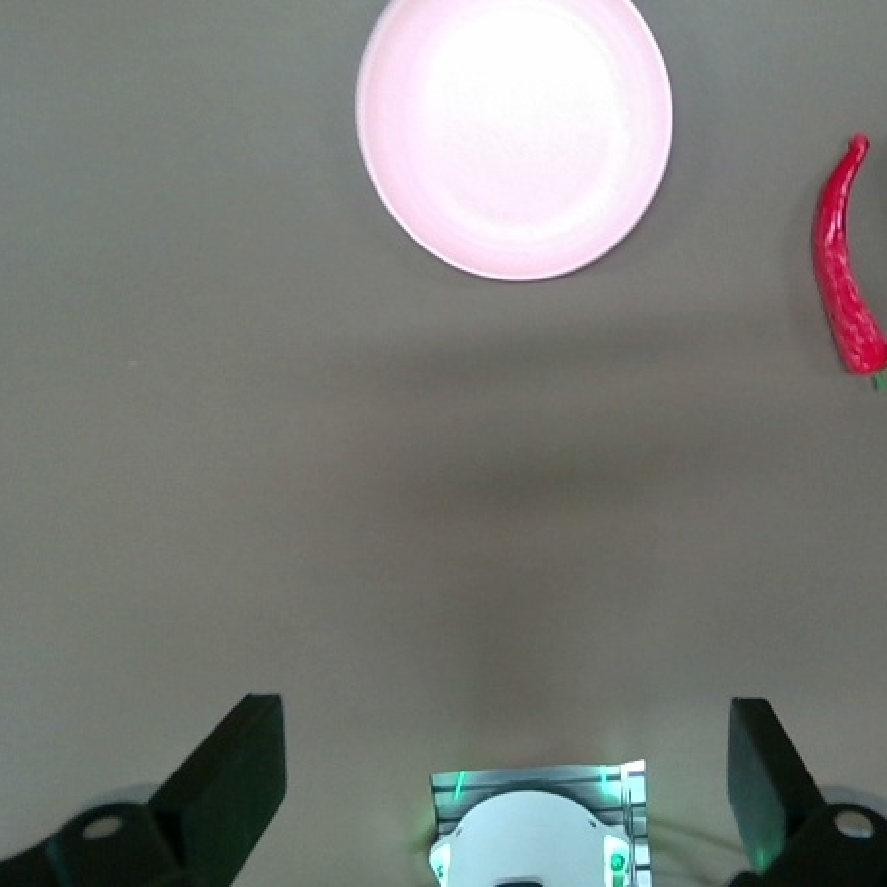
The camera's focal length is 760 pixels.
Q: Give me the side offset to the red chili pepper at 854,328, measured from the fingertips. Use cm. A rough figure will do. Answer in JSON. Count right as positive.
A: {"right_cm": 22}
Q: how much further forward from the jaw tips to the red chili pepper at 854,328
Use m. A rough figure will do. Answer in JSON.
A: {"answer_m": 0.37}
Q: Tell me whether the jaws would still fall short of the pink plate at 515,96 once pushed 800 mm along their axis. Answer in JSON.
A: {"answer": false}
